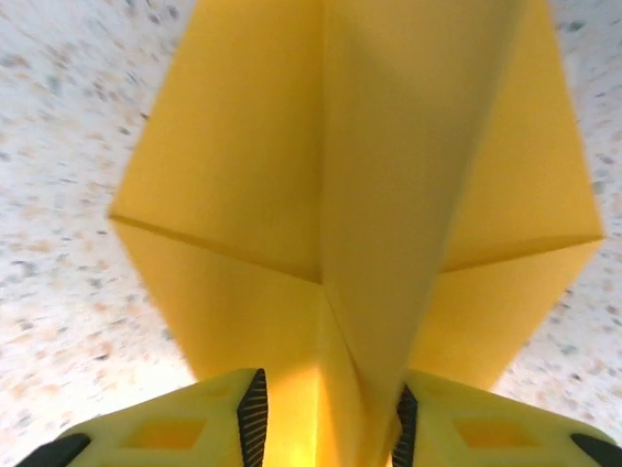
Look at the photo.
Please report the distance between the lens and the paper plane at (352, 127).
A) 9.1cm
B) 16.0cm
A
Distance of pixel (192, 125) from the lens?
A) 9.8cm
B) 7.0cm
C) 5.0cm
A
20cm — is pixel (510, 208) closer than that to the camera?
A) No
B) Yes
B
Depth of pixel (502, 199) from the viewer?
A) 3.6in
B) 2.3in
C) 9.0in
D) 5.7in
A
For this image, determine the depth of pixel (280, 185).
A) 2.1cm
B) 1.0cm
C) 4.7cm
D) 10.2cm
D
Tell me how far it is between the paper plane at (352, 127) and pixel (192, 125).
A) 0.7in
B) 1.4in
B
